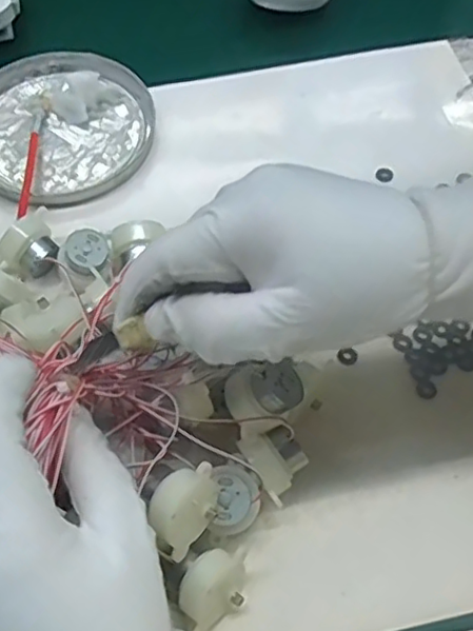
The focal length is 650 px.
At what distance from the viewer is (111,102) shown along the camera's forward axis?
0.46 metres

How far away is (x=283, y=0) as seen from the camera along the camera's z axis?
1.654ft

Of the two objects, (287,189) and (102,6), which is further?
(102,6)

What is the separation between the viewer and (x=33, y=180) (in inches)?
16.85

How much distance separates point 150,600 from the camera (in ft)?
0.75

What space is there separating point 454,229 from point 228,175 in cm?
21.6

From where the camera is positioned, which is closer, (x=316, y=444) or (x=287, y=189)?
(x=287, y=189)

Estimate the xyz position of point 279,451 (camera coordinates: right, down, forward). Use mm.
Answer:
(20, 64, 306)

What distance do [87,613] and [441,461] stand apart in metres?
0.20

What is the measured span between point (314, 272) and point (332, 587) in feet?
0.52

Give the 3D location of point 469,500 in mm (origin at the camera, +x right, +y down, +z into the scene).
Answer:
(115, 92, 324)

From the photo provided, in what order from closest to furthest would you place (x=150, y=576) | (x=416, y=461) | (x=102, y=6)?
(x=150, y=576)
(x=416, y=461)
(x=102, y=6)

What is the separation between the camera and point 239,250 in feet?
0.79

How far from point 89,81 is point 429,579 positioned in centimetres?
37.6

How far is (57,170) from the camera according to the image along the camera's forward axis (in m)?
0.43

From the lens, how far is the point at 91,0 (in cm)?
122.2

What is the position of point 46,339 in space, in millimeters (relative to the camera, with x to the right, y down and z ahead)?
(-95, 12, 322)

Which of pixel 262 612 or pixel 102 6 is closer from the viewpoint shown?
pixel 262 612

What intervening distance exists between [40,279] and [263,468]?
0.18m

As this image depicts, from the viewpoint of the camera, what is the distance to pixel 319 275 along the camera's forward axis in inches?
9.27

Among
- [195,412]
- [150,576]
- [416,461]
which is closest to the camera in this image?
[150,576]

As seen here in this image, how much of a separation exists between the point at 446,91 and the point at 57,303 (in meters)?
0.32

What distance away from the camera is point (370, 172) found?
442mm
